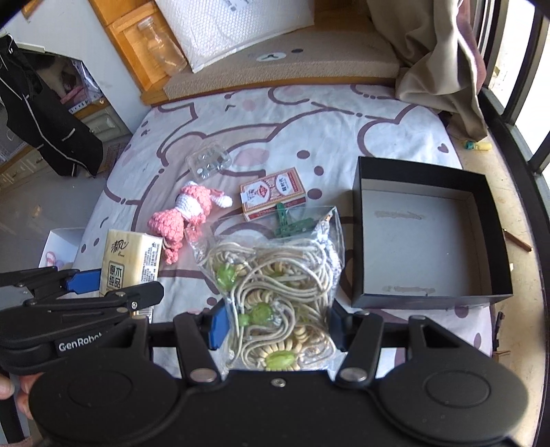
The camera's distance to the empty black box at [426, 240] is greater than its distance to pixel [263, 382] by 10.0 inches.
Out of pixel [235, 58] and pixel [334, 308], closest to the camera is pixel [334, 308].
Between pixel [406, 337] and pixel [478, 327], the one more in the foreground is pixel [406, 337].
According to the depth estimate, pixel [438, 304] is 9.7 inches from the camera.
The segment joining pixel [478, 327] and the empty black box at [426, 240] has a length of 5.7 inches.
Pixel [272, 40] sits 20.5 inches from the camera.
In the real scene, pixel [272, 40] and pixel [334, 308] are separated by 26.9 inches, point to point.
